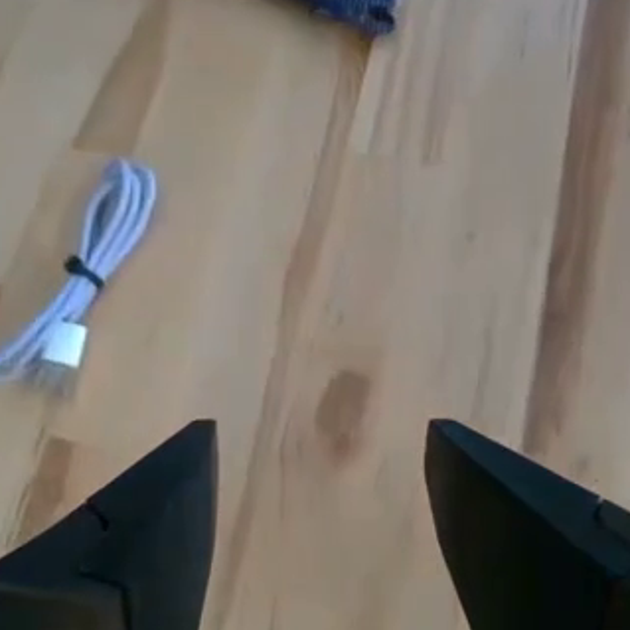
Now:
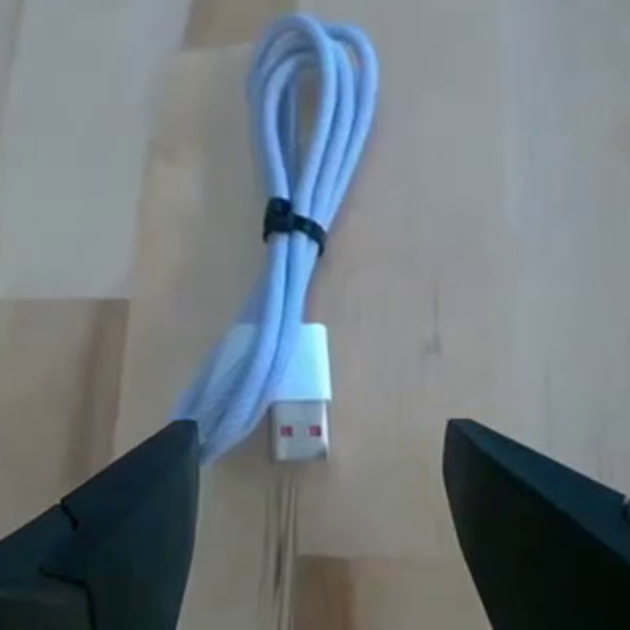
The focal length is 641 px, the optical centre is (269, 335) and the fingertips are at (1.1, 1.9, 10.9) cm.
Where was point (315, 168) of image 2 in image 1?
[104, 244]
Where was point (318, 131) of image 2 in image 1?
[110, 225]
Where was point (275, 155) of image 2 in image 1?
[86, 233]
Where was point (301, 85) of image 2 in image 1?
[113, 196]
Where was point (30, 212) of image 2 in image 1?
out of view
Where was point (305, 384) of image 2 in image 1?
[63, 355]
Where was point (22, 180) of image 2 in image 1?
out of view
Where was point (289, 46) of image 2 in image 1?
[114, 172]
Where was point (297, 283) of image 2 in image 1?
[73, 303]
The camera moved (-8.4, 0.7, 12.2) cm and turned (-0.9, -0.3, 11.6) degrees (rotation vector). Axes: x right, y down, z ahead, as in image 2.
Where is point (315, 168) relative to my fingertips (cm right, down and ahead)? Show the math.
In image 1: (104, 244)
Lens distortion: small
With the camera's turn undone = (104, 244) rotated by (0.9, 0.3, -11.6) degrees = (91, 269)
Parallax in x = 91 - 315 = -224 px
Pixels from centre = 91 - 269 = -178 px
Depth = (focal length * move right - pixels from centre * move ahead) / parallax = (641 * (-8.4) - (-178) * 12.2) / (-224) = (-5384.4 - (-2171.6)) / (-224) = -3212.8 / (-224) = 14.3 cm
Right of the camera = (x - centre x) * depth / focal length = (315 - 269) * 14.3 / 641 = 1.0 cm
Down from the camera = (y - centre y) * depth / focal length = (168 - 335) * 14.3 / 641 = -3.7 cm
From the fingertips = (right, down, depth) - fingertips = (1.0, -3.7, 14.3) - (1.1, 1.9, 10.9) = (-0.1, -5.6, 3.4) cm
Between the fingers? no
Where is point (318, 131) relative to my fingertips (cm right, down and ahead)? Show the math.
In image 1: (110, 225)
Lens distortion: small
With the camera's turn undone = (110, 225) rotated by (0.9, 0.3, -11.6) degrees = (93, 249)
Parallax in x = 93 - 318 = -225 px
Pixels from centre = 93 - 269 = -176 px
Depth = (focal length * move right - pixels from centre * move ahead) / parallax = (641 * (-8.4) - (-176) * 12.2) / (-225) = (-5384.4 - (-2147.2)) / (-225) = -3237.2 / (-225) = 14.4 cm
Right of the camera = (x - centre x) * depth / focal length = (318 - 269) * 14.4 / 641 = 1.1 cm
Down from the camera = (y - centre y) * depth / focal length = (131 - 335) * 14.4 / 641 = -4.6 cm
From the fingertips = (right, down, depth) - fingertips = (1.1, -4.6, 14.4) - (1.1, 1.9, 10.9) = (0.0, -6.5, 3.5) cm
Between the fingers? no
